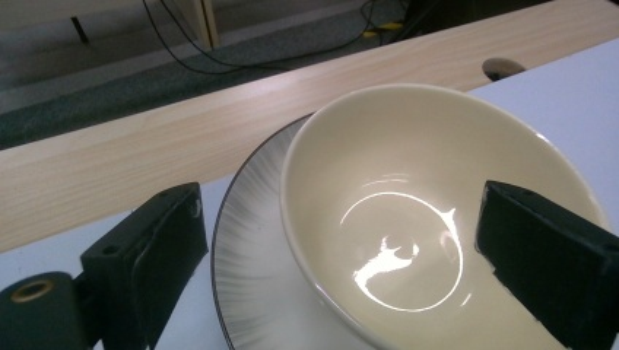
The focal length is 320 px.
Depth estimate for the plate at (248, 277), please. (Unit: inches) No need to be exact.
approximately 6 in

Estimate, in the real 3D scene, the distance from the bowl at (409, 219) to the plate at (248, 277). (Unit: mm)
approximately 96 mm

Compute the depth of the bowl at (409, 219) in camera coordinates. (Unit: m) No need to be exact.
approximately 0.18 m

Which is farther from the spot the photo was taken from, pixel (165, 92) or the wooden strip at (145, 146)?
pixel (165, 92)

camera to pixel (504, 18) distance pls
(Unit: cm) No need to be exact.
approximately 37 cm

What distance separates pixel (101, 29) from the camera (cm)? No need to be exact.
approximately 139 cm

